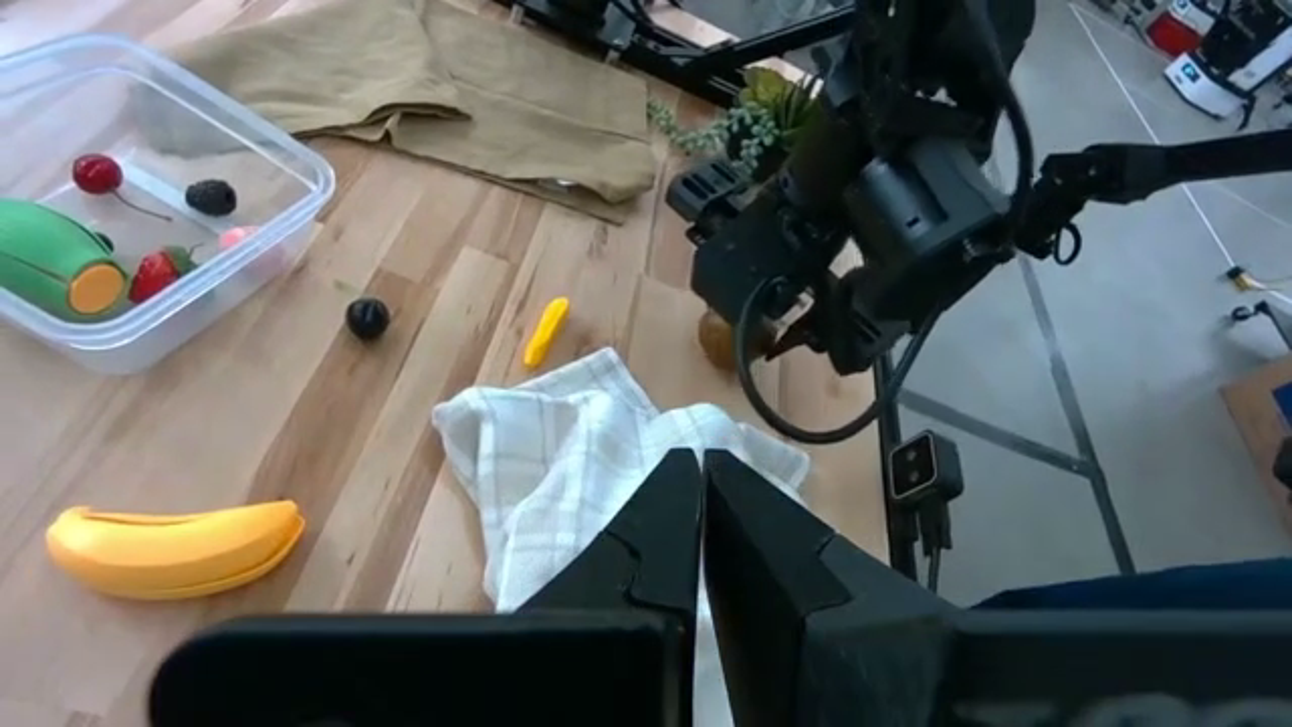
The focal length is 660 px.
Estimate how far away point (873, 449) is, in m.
0.522
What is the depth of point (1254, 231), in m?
4.144
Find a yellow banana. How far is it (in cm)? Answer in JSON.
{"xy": [142, 556], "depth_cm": 27.8}
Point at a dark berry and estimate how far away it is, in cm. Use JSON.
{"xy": [208, 194], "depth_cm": 39.9}
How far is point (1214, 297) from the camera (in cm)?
329.2
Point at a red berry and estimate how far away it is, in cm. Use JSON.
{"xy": [95, 170], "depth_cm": 37.8}
